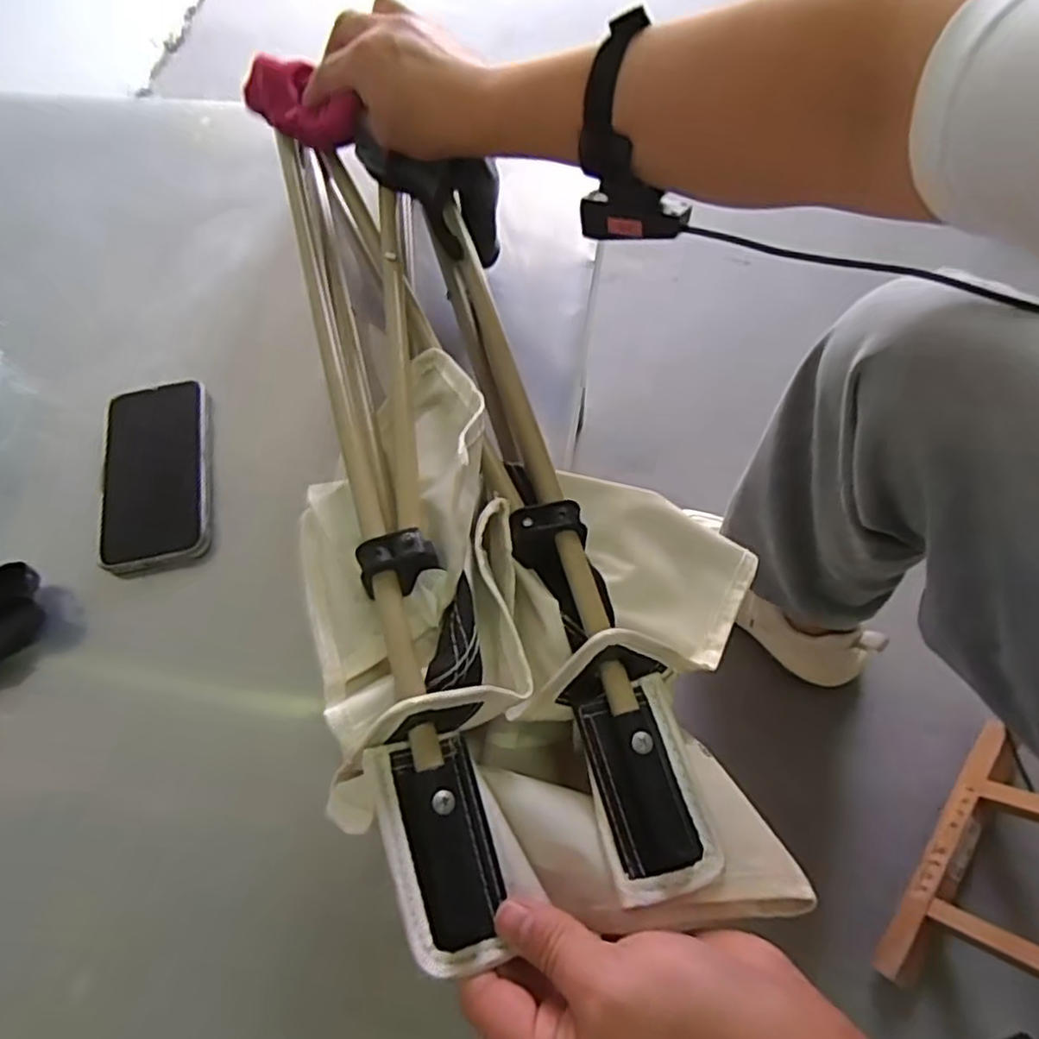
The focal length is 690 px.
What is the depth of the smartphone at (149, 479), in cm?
50.9
